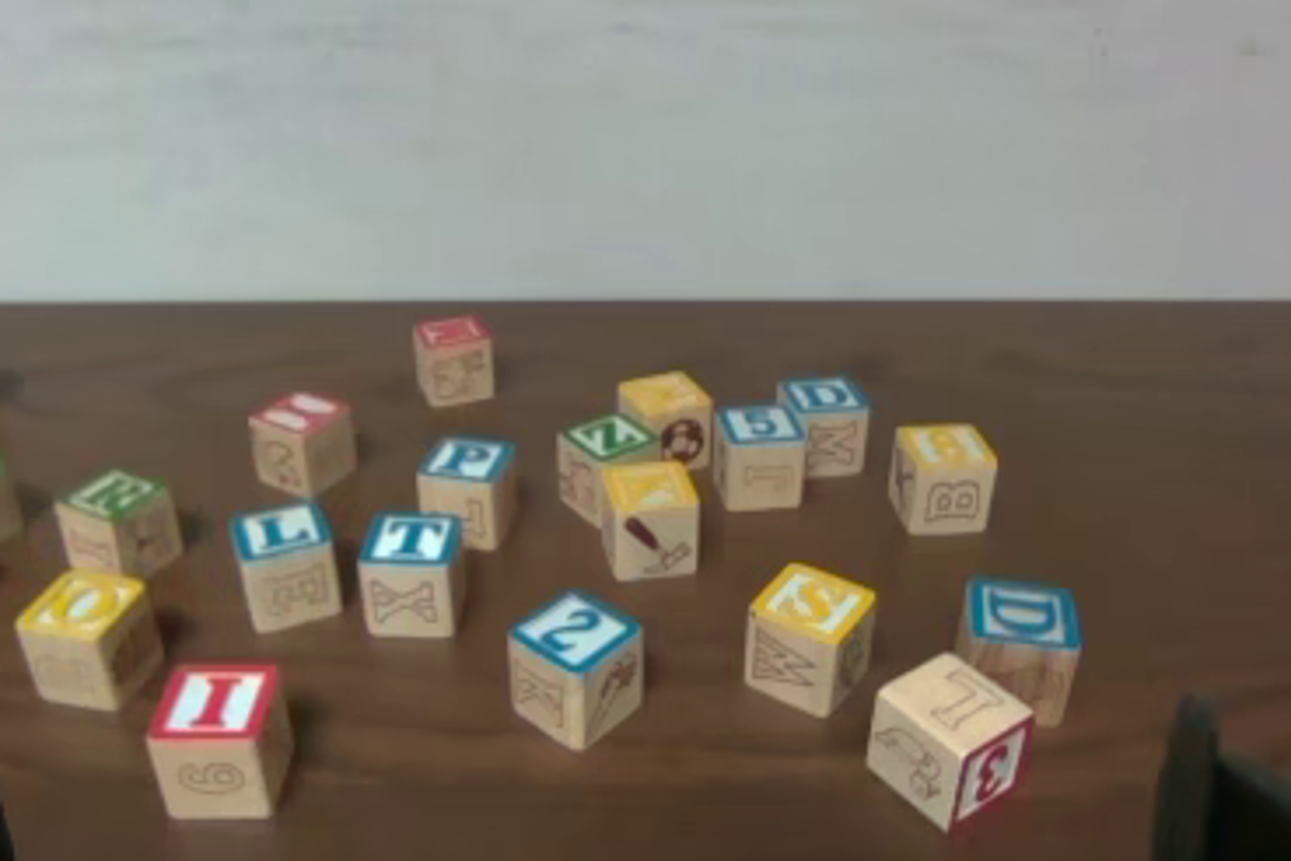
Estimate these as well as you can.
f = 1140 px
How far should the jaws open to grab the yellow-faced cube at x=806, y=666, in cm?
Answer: 3.8 cm
